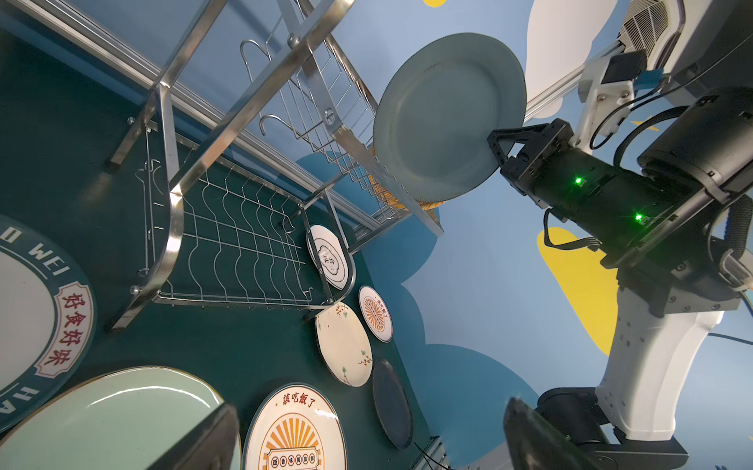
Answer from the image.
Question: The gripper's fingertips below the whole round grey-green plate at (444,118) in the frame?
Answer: Yes

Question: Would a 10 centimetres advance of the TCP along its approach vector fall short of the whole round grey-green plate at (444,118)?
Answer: Yes

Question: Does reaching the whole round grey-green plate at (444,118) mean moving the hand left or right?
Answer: right

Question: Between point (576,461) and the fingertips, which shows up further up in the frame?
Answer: The fingertips

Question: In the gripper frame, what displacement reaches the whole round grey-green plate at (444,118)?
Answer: 10.1 centimetres to the right, 7.9 centimetres up and 34.4 centimetres forward

